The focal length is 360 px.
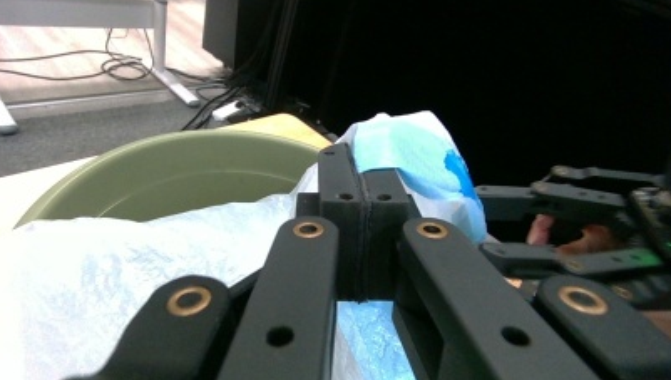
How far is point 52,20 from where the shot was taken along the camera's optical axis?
147.6cm

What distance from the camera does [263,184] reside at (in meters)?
0.28

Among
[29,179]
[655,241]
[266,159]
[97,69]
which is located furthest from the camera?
[97,69]

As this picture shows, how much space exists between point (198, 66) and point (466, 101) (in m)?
1.68

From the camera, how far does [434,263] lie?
0.07 m

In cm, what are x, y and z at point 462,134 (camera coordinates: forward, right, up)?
(128.6, 44.7, 19.5)

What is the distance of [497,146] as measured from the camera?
1.22 m

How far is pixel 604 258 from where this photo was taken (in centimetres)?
18.5

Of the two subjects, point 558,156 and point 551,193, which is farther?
point 558,156

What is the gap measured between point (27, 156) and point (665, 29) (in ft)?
6.30

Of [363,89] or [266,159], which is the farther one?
[363,89]

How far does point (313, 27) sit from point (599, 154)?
1.19m

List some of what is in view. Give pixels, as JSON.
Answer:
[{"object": "film", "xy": [99, 268]}]

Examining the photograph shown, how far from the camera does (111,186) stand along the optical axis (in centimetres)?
20.1

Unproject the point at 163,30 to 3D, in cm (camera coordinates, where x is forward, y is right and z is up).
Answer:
(181.3, -88.0, 81.2)

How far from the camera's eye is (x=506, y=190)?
0.24 m

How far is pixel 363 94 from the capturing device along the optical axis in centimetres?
153.2

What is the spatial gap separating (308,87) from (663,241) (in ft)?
5.47
